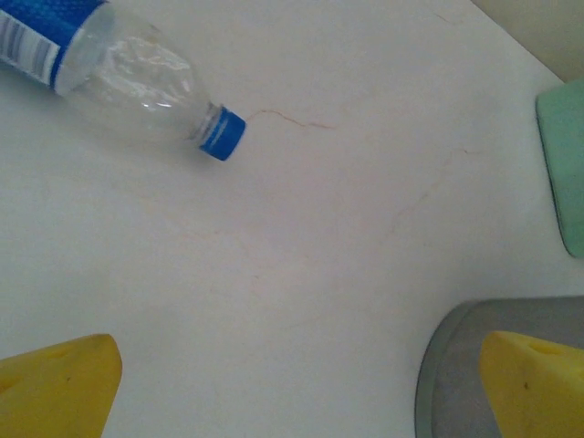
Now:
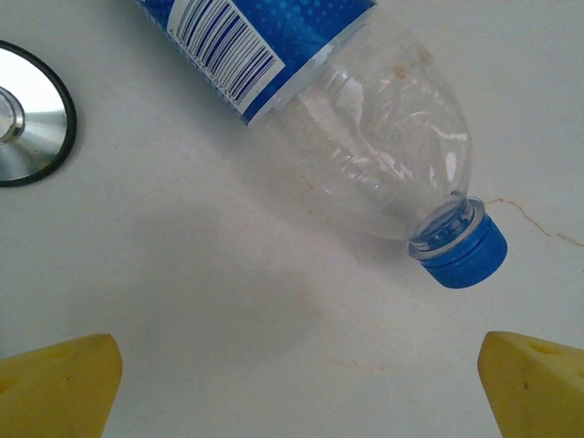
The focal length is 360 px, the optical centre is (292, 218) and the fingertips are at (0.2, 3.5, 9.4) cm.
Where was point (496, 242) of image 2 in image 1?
[234, 120]
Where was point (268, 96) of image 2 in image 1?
[57, 67]
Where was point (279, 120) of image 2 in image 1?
[73, 82]
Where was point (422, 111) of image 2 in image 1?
[155, 56]
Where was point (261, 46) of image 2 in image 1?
[40, 39]
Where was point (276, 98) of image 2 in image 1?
[63, 67]
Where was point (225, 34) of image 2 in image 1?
[14, 36]
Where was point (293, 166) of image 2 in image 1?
[98, 112]
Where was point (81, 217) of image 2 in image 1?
out of view
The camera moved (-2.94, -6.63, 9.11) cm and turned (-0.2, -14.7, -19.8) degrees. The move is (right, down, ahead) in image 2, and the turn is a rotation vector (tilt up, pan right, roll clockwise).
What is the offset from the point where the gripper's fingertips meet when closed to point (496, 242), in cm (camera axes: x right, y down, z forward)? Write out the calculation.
Same point in image 1: (234, 120)
Lens distortion: small
Corrected for the turn = (234, 120) rotated by (0.2, 14.7, 19.8) degrees = (362, 120)
Parallax in x = 362 - 496 = -134 px
Pixels from centre = 362 - 292 = 70 px
Depth = (focal length × move right - pixels from centre × move ahead) / parallax = (360 × (-2.94) - 70 × 9.11) / (-134) = (-1058.4 - 637.7) / (-134) = -1696.1 / (-134) = 12.7 cm
Right of the camera = (x - centre x) × depth / focal length = (496 - 292) × 12.7 / 360 = 7.2 cm
Down from the camera = (y - centre y) × depth / focal length = (242 - 218) × 12.7 / 360 = 0.8 cm
From the fingertips = (right, down, depth) - fingertips = (7.2, 0.8, 12.7) - (0.2, 3.5, 9.4) = (7.0, -2.7, 3.3) cm
Between the fingers? no
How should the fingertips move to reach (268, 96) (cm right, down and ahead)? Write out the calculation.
Same point in image 1: (57, 67)
Lens distortion: small
Corrected for the turn = (57, 67) rotated by (0.2, 14.7, 19.8) degrees = (226, 32)
Parallax in y = 32 - 96 = -64 px
Pixels from centre = 32 - 218 = -186 px
Depth = (focal length × move down - pixels from centre × move ahead) / parallax = (360 × (-6.63) - (-186) × 9.11) / (-64) = (-2386.8 - (-1694.46)) / (-64) = -692.34 / (-64) = 10.8 cm
Right of the camera = (x - centre x) × depth / focal length = (268 - 292) × 10.8 / 360 = -0.7 cm
Down from the camera = (y - centre y) × depth / focal length = (96 - 218) × 10.8 / 360 = -3.7 cm
From the fingertips = (right, down, depth) - fingertips = (-0.7, -3.7, 10.8) - (0.2, 3.5, 9.4) = (-0.9, -7.2, 1.4) cm
Between the fingers? no
